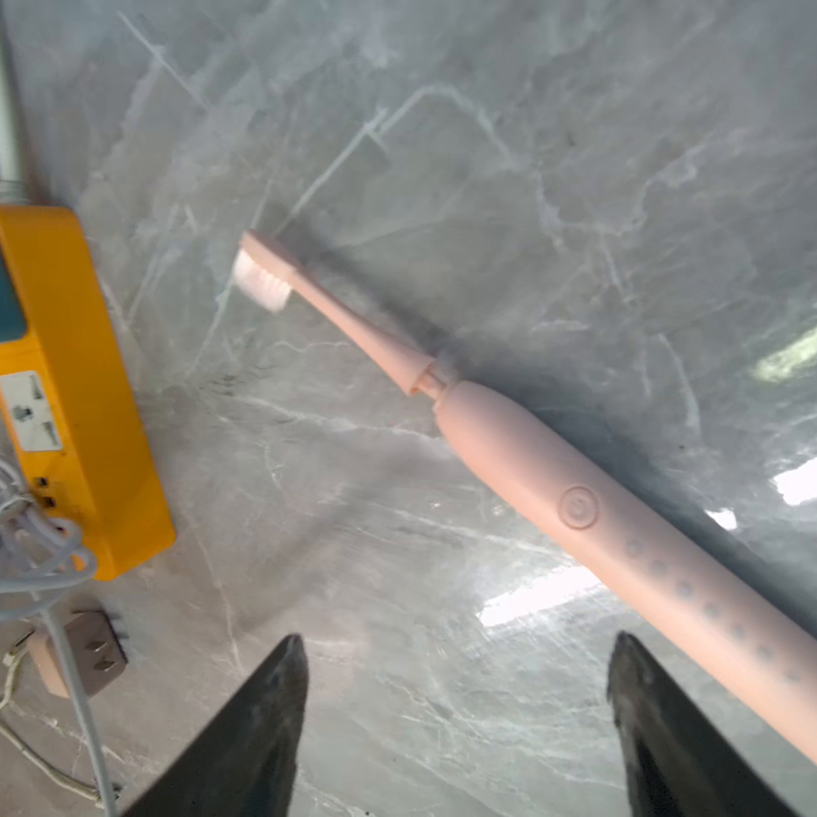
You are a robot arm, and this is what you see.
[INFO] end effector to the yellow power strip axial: 0.112 meters
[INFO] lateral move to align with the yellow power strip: left: 0.169 meters
